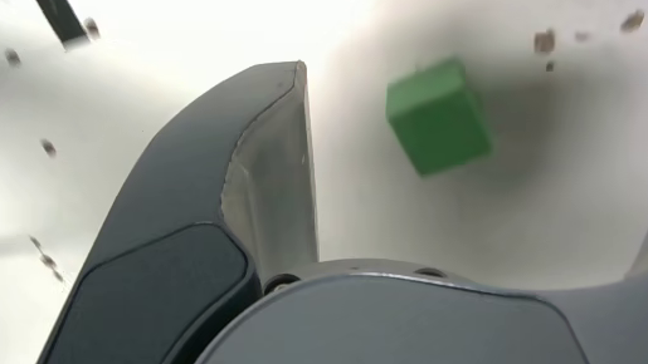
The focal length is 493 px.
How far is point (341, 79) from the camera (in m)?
0.278
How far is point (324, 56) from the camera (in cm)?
27.4
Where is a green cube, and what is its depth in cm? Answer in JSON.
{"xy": [440, 116], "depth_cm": 23.4}
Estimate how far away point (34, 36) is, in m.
0.301
